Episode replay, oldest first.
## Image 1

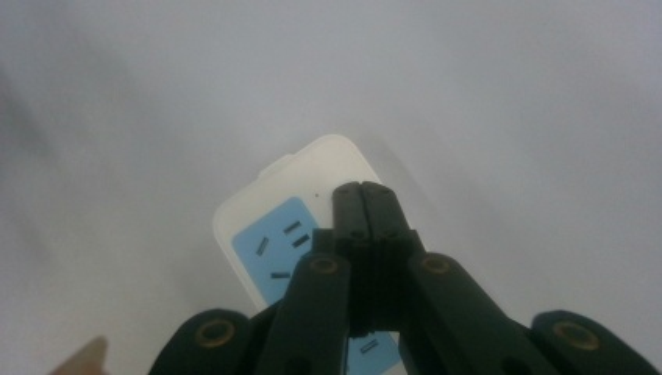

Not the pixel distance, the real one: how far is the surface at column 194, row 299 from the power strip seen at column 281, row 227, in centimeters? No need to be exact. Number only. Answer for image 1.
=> 7
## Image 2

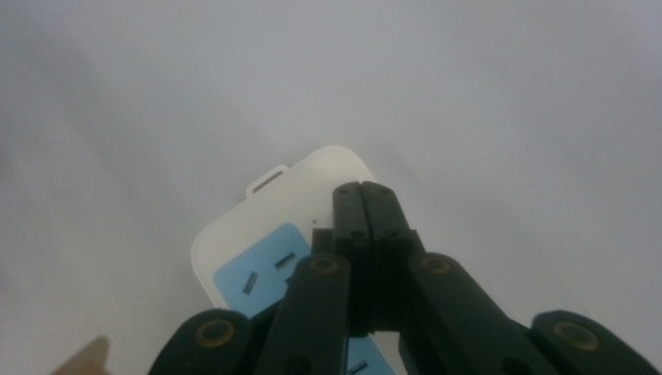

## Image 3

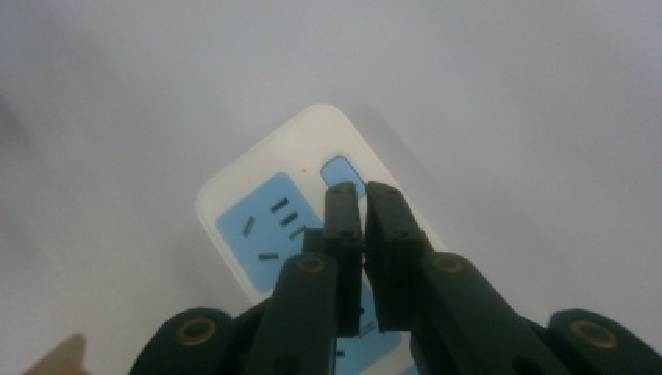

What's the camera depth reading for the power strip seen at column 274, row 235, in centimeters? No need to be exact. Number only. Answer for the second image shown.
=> 12
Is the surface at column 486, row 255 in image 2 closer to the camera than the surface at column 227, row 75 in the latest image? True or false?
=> true
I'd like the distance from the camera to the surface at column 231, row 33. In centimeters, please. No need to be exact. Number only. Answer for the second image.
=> 15
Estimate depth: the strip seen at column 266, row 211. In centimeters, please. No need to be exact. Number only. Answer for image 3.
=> 13
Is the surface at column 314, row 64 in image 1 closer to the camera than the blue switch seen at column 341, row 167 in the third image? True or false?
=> false
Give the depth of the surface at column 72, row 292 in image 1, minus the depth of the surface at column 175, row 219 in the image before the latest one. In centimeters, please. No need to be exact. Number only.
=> 2
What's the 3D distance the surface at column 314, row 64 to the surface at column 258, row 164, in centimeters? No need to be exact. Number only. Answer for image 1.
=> 6
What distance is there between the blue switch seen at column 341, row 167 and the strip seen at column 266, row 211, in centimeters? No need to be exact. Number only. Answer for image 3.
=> 3
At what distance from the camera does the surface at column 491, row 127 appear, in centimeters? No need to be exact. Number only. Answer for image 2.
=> 14
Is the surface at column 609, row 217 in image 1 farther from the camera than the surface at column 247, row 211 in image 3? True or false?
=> true
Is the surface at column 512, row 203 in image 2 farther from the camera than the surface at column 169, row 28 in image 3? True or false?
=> false
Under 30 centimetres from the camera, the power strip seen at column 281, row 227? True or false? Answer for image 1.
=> true
